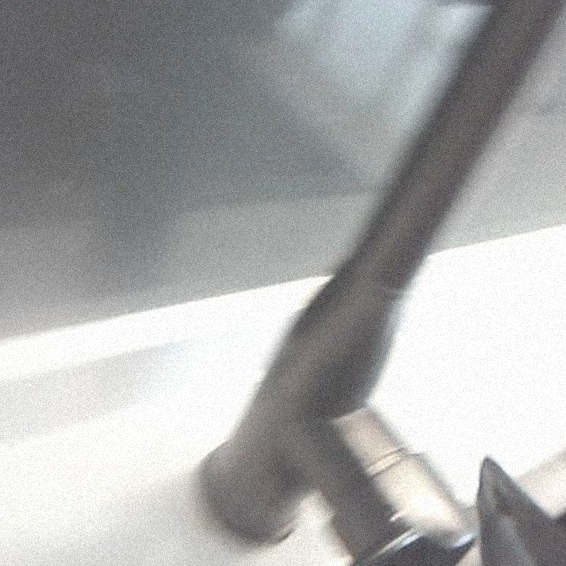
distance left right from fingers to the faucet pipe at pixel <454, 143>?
right: 0.051 metres
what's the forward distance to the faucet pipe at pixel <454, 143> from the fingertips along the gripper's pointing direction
0.098 metres
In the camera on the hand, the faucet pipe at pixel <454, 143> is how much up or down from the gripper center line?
up: 0.012 metres
